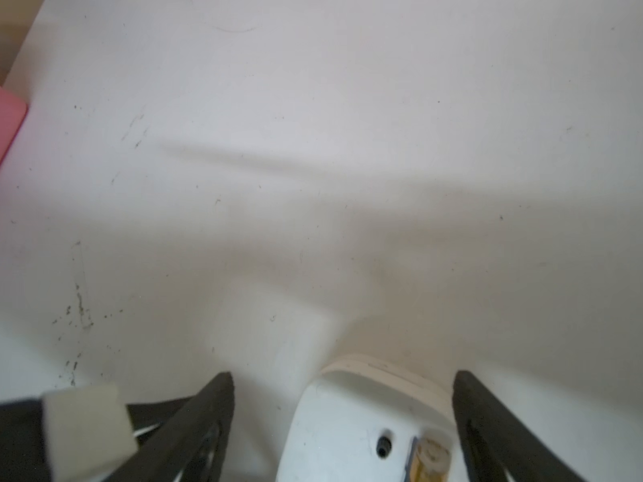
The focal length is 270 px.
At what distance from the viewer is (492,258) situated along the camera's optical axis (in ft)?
0.517

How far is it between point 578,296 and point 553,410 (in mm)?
58

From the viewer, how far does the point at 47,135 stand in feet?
1.113

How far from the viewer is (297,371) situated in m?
0.181

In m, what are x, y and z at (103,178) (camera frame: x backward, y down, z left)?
(-0.288, -0.059, 0.221)

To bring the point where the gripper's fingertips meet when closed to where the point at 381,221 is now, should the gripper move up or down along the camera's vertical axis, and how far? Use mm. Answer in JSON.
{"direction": "up", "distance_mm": 62}

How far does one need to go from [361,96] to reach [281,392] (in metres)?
0.212

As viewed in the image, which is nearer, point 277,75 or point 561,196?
point 561,196

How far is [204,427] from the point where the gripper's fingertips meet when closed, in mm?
43

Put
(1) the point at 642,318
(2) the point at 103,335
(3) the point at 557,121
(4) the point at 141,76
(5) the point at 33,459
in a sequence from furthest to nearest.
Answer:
(4) the point at 141,76
(2) the point at 103,335
(3) the point at 557,121
(1) the point at 642,318
(5) the point at 33,459

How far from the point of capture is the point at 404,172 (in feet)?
0.612

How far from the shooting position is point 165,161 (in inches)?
10.42

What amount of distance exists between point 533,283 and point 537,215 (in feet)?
0.128

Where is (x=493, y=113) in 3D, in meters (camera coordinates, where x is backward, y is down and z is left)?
(-0.176, -0.082, -0.118)

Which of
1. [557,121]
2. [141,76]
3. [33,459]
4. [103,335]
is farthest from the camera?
[141,76]

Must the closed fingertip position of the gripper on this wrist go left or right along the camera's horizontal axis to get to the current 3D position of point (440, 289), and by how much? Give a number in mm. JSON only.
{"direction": "right", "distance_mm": 68}

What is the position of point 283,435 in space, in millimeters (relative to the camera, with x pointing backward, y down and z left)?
(-176, 116, 24)

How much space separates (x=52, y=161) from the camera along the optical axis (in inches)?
12.71

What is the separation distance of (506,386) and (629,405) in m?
0.054

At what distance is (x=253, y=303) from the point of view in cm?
20.2

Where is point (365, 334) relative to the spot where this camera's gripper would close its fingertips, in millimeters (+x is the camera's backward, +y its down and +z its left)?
(-76, 6, -22)

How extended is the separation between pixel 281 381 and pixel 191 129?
22.5 cm

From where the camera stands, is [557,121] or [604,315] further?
[557,121]

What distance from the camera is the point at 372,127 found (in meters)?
0.203

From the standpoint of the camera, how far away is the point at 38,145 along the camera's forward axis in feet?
1.117

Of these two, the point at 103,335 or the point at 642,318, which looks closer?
the point at 642,318

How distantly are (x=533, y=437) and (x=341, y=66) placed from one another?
0.809ft
